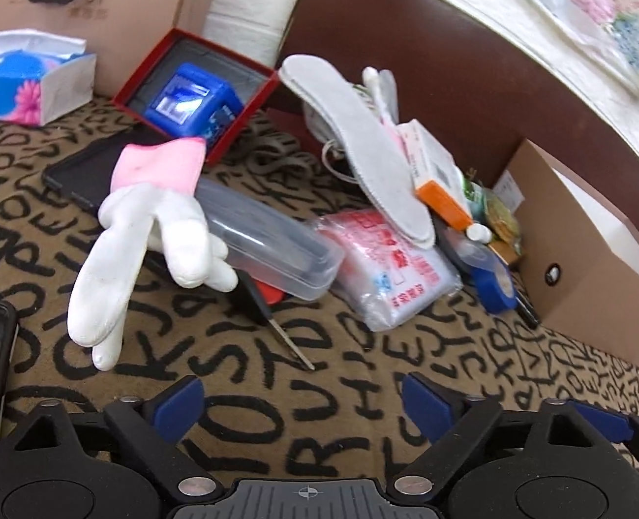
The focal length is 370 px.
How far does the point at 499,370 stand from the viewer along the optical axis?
25.3cm

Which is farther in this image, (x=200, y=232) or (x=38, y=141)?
(x=38, y=141)

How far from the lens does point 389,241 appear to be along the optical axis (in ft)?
0.893

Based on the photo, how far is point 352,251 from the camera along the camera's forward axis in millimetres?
247

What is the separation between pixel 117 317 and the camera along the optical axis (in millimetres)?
138

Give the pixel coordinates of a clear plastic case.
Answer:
(271,248)

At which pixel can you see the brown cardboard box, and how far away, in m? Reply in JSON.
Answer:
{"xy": [595, 272], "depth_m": 0.288}

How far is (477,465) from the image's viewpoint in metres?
0.067

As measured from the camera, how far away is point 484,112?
0.463 m

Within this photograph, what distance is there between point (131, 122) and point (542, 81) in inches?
21.24

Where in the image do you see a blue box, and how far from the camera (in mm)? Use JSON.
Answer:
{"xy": [192, 100], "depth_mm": 250}

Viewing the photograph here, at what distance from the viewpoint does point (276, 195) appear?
31.2 cm

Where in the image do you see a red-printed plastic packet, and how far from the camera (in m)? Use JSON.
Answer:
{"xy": [389, 262], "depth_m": 0.256}

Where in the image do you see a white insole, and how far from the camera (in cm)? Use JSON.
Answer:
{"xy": [359, 139], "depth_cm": 30.3}

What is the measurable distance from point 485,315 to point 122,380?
0.941 ft

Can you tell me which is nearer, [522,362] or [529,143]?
[522,362]

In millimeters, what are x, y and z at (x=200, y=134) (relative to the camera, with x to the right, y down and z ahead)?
(-89, -97, 261)

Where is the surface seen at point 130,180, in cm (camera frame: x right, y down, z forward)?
(-12.0, -5.3, 21.0)

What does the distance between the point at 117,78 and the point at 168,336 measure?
0.327m

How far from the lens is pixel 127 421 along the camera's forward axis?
7.6 cm

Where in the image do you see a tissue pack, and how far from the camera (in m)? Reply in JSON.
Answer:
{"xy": [25, 85], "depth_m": 0.231}

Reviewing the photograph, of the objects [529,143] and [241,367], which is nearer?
[241,367]

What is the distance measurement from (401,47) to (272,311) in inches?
15.60
